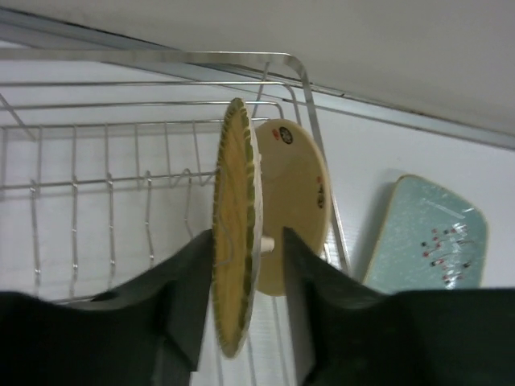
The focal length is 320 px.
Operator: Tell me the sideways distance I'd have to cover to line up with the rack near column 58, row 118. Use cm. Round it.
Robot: Best guess: 21 cm to the left.
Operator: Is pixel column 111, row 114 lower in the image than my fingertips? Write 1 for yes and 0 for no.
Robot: 0.
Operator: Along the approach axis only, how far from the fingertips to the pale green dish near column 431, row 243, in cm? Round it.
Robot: Estimated 12 cm.
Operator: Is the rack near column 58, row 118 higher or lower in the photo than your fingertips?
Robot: In the photo, the rack near column 58, row 118 appears higher than the fingertips.
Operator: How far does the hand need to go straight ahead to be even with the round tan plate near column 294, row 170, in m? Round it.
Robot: I'd say 0.10 m.
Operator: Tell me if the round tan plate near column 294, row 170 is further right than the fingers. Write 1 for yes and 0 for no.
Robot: 1
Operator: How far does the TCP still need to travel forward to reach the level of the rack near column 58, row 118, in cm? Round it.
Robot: About 20 cm.
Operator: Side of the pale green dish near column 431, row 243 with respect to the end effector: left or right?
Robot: I'd say right.
